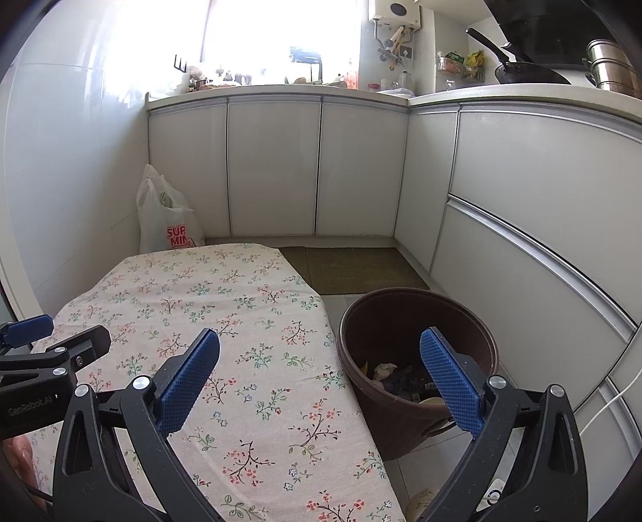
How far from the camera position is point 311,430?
9.20 inches

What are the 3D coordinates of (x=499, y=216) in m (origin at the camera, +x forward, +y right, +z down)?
(0.521, 0.469, -0.120)

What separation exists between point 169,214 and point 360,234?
0.884 metres

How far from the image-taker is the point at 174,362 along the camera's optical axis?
76mm

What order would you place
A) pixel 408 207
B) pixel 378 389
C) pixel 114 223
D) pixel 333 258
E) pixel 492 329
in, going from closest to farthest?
pixel 378 389, pixel 492 329, pixel 114 223, pixel 408 207, pixel 333 258

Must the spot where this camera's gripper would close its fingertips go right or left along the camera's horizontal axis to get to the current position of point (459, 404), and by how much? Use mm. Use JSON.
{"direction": "right", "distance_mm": 48}

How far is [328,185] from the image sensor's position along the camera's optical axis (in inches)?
42.47

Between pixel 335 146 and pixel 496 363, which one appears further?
pixel 335 146

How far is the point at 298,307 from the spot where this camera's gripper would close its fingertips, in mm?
313

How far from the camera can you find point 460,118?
0.616m

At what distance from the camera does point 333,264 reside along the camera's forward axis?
3.655 ft

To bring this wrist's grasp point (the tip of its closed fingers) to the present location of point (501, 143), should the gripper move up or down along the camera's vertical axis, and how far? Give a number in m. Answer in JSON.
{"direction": "up", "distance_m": 0.350}

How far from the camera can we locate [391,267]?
1.117m

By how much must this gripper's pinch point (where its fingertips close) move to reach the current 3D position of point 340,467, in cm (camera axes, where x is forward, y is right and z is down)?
(6.2, 1.9, 17.6)

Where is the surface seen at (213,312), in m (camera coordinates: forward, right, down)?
(0.401, -0.190, 0.089)

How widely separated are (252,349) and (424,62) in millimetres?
1780

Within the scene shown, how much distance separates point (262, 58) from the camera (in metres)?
1.189

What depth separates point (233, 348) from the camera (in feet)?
1.103

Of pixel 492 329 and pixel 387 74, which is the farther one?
pixel 387 74

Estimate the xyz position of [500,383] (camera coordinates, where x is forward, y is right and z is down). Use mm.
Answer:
(60, 61, 41)

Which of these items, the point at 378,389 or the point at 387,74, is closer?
the point at 378,389

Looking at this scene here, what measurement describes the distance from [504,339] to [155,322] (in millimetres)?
788

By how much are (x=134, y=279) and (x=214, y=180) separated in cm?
66.2

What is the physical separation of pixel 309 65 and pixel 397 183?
0.879 m

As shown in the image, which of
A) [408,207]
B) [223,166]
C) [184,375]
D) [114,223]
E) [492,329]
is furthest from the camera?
[408,207]

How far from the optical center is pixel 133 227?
817 mm

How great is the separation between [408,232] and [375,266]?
21.6 centimetres
